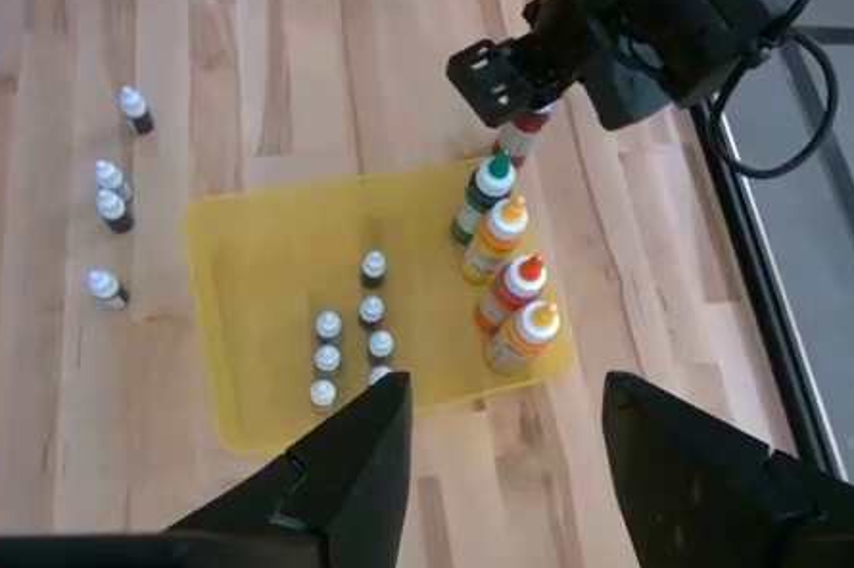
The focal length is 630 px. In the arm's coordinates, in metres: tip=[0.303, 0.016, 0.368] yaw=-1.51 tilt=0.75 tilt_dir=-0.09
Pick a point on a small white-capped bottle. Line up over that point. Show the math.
Small white-capped bottle: at (108, 290)
Where the gripper would land: (399, 517)
Gap right in the picture ≈ -0.216 m
Gap up in the picture ≈ 0.147 m
Picture right, in the arm's axes = (cos(yaw), sin(yaw)) = (cos(-1.51), sin(-1.51)) = (0.061, -0.998)
Picture up, in the arm's axes = (-sin(yaw), cos(yaw)) = (0.998, 0.061)
Move = gap right × picture right + gap up × picture up = -0.216 × (0.061, -0.998) + 0.147 × (0.998, 0.061) = (0.134, 0.225) m
New position = tip + move = (0.303, 0.016) + (0.134, 0.225) = (0.437, 0.241) m
Distance to move = √(0.134² + 0.225²) = 0.262 m
Lined up before the move (within 0.02 m)? 0.262 ≥ 0.02, so no
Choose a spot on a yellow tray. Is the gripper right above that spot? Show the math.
Yellow tray: at (279, 242)
Where the gripper would land: (399, 517)
Gap right in the picture ≈ -0.107 m
Gap up in the picture ≈ 0.212 m
Picture right, in the arm's axes = (cos(yaw), sin(yaw)) = (cos(-1.51), sin(-1.51)) = (0.061, -0.998)
Picture up, in the arm's axes = (-sin(yaw), cos(yaw)) = (0.998, 0.061)
Move = gap right × picture right + gap up × picture up = -0.107 × (0.061, -0.998) + 0.212 × (0.998, 0.061) = (0.205, 0.120) m
New position = tip + move = (0.303, 0.016) + (0.205, 0.120) = (0.508, 0.136) m
Distance to move = √(0.205² + 0.120²) = 0.238 m
Lined up (within 0.02 m)? 0.238 ≥ 0.02, so no
